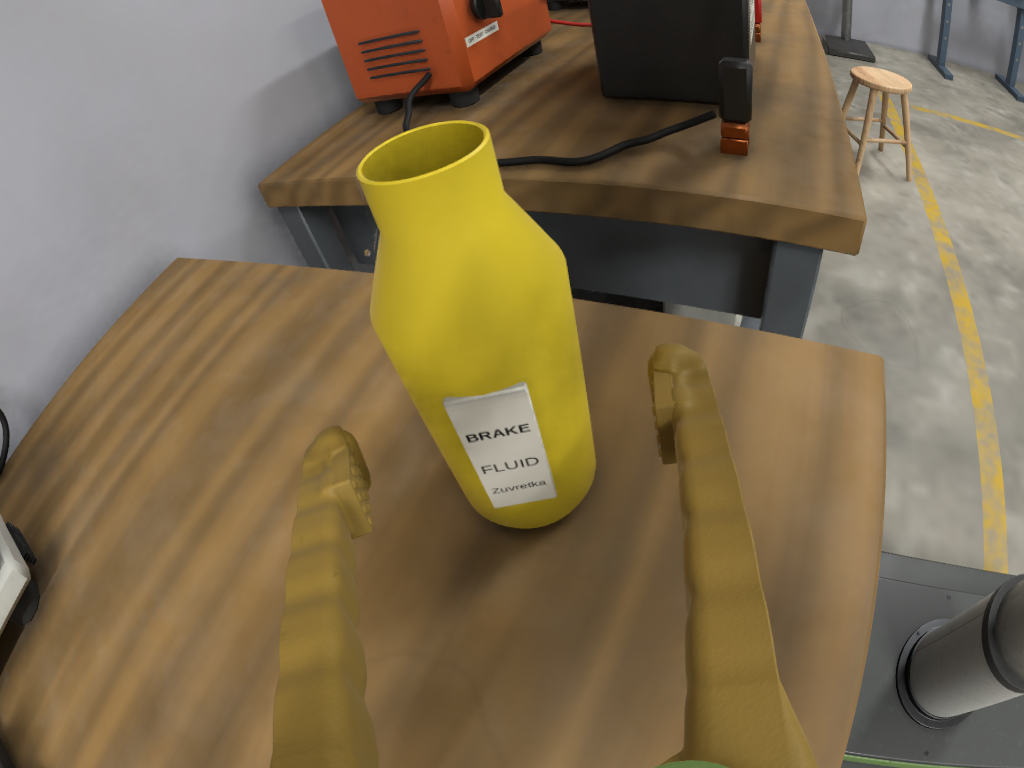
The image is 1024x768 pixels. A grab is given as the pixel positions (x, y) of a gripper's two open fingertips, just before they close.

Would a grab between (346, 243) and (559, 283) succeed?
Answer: Yes

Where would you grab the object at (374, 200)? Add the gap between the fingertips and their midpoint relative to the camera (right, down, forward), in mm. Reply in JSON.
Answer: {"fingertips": [[343, 293], [571, 217]], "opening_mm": 70, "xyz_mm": [-16, -37, 148]}

